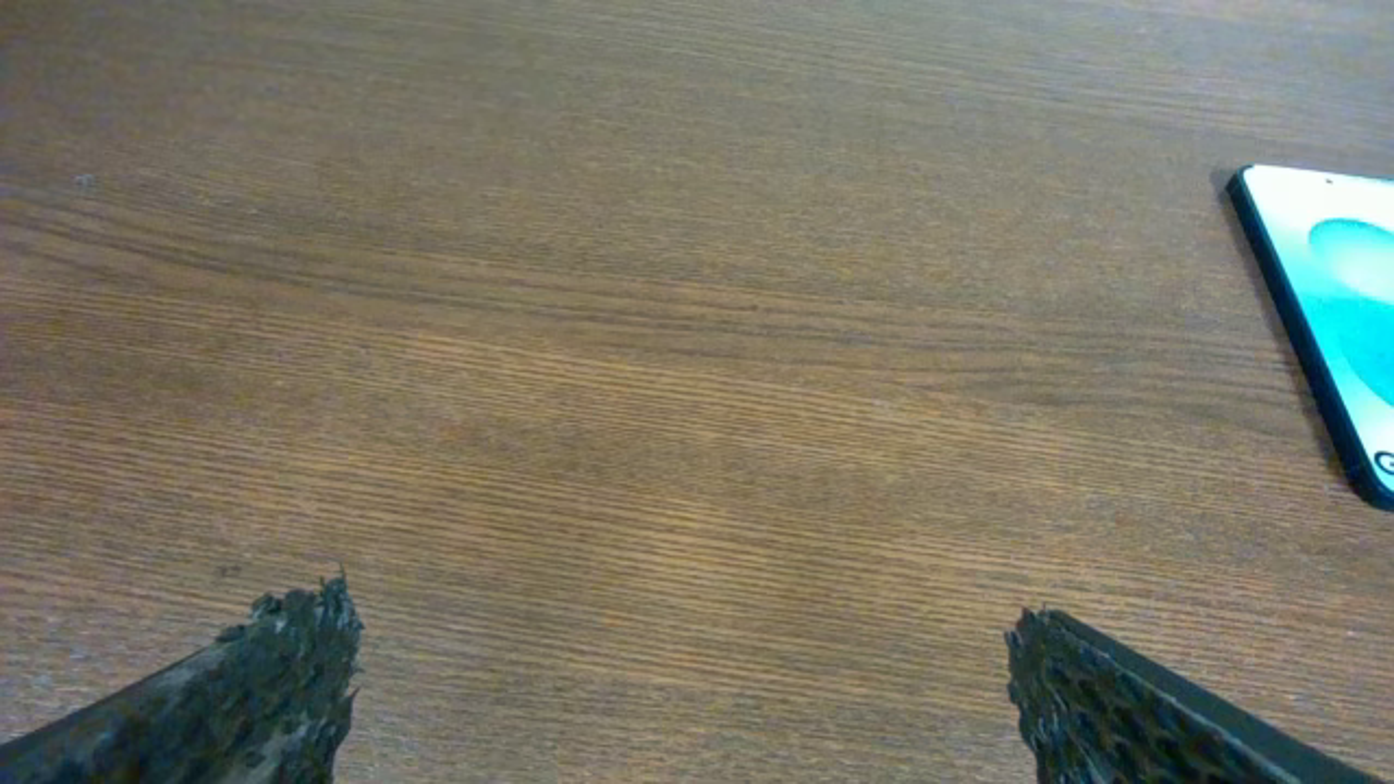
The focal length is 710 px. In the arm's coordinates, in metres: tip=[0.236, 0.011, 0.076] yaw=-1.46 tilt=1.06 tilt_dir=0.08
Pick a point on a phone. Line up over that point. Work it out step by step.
Phone: at (1314, 214)
Spot straight below the gripper: (674, 743)
Gap right in the image ≈ 0.254 m
Gap up in the image ≈ 0.195 m
Image right, in the arm's axes = (cos(yaw), sin(yaw)) = (cos(-1.46), sin(-1.46)) = (0.111, -0.994)
Image up, in the arm's axes = (-sin(yaw), cos(yaw)) = (0.994, 0.111)
Move = gap right × image right + gap up × image up = 0.254 × (0.111, -0.994) + 0.195 × (0.994, 0.111) = (0.222, -0.231) m
New position = tip + move = (0.236, 0.011) + (0.222, -0.231) = (0.458, -0.220) m
Length of the move = √(0.222² + (-0.231)²) = 0.320 m
Lined up to begin with (within 0.02 m)? 0.320 ≥ 0.02, so no
